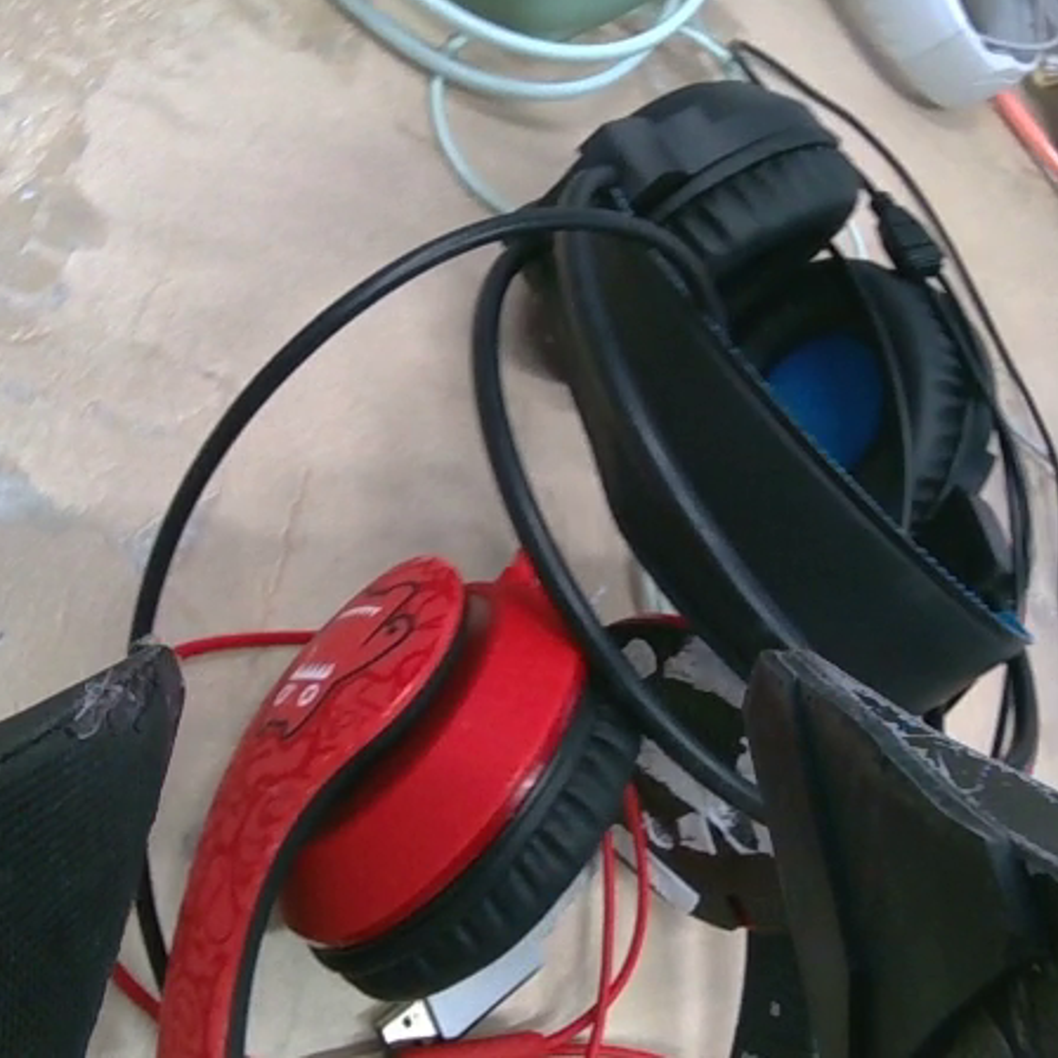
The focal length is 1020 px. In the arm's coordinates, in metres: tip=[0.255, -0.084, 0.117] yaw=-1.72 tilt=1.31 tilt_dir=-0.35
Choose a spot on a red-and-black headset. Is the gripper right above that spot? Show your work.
Red-and-black headset: pixel (435, 787)
Where the gripper would land: (335, 725)
Gap right in the picture ~ 0.014 m
Gap up in the picture ~ -0.012 m
Picture right, in the arm's axes = (cos(yaw), sin(yaw)) = (cos(-1.72), sin(-1.72)) = (-0.149, -0.989)
Picture up, in the arm's axes = (-sin(yaw), cos(yaw)) = (0.989, -0.149)
Move = gap right * picture right + gap up * picture up = 0.014 * (-0.149, -0.989) + (-0.012) * (0.989, -0.149) = (-0.014, -0.012) m
Target = tip + move = (0.255, -0.084) + (-0.014, -0.012) = (0.241, -0.096) m
Distance to move = sqrt((-0.014)**2 + (-0.012)**2) = 0.018 m
Lined up (within 0.02 m)? 0.018 < 0.02, so yes
